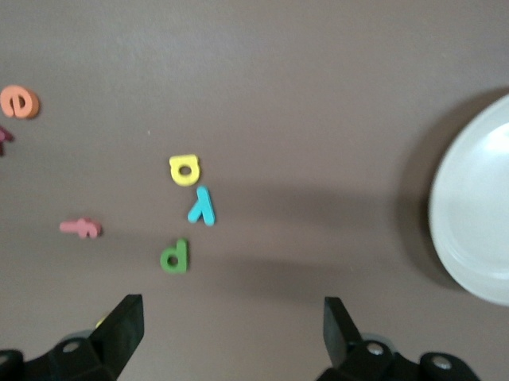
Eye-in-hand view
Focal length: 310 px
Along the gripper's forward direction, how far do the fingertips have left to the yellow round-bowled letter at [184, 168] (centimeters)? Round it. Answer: 12 cm
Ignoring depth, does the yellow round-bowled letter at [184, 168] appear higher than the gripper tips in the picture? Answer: yes
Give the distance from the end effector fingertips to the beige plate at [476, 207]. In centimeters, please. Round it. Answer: 25 cm
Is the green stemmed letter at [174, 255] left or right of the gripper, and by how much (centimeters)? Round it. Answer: 6 cm left
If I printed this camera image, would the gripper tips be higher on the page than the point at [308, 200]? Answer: no
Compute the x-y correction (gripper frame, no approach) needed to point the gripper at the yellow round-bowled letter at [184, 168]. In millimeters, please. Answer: 52 mm left; 67 mm up
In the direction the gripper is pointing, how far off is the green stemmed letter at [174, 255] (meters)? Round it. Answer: 0.12 m
